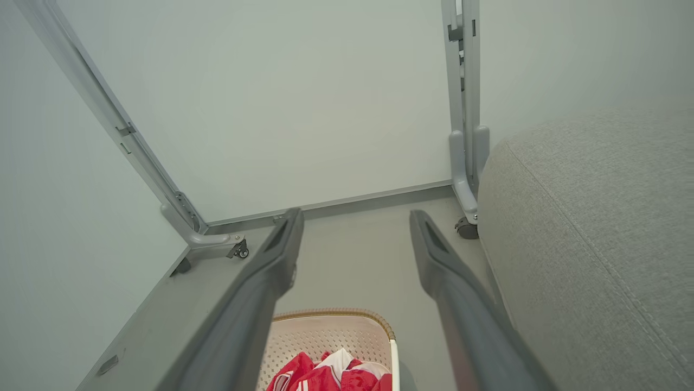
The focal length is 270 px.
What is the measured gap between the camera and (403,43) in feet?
2.102

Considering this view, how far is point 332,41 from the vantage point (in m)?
0.654

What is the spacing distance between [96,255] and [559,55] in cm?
122.4

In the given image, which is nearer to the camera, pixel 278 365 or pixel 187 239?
pixel 278 365

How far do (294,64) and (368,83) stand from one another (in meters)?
0.201

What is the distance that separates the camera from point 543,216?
31.5 cm

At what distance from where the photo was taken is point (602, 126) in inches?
13.98

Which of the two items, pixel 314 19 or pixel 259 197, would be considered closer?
pixel 314 19

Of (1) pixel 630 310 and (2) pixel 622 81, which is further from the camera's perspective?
(2) pixel 622 81

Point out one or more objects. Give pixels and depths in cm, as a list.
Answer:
- clothing (328,374): 45.6 cm

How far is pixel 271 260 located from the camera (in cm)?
8.3

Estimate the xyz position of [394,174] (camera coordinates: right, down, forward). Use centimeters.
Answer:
(15.1, -6.6, 83.7)

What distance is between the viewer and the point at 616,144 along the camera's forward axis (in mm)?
314

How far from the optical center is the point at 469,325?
0.211 feet

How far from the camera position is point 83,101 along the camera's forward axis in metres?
0.661

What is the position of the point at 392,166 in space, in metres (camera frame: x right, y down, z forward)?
(0.141, -0.088, 0.822)

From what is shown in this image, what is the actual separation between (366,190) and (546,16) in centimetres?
62.4

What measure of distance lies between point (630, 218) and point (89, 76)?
3.698 ft
